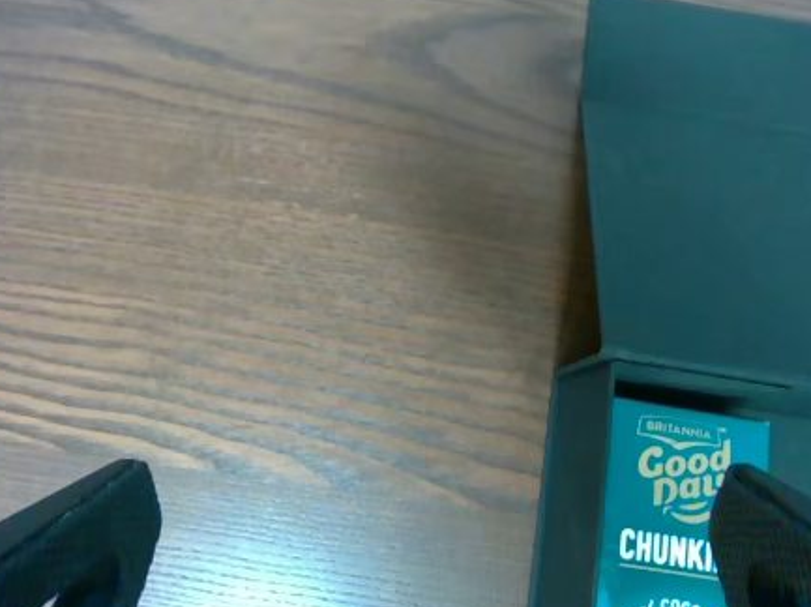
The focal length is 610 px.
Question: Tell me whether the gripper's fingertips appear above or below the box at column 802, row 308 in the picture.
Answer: below

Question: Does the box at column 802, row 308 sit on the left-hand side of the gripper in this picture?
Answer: no

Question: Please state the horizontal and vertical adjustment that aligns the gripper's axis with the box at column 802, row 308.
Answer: 16.7 cm right, 5.8 cm down

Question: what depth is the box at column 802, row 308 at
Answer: approximately 27.0 cm

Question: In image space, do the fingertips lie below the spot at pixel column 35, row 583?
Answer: no

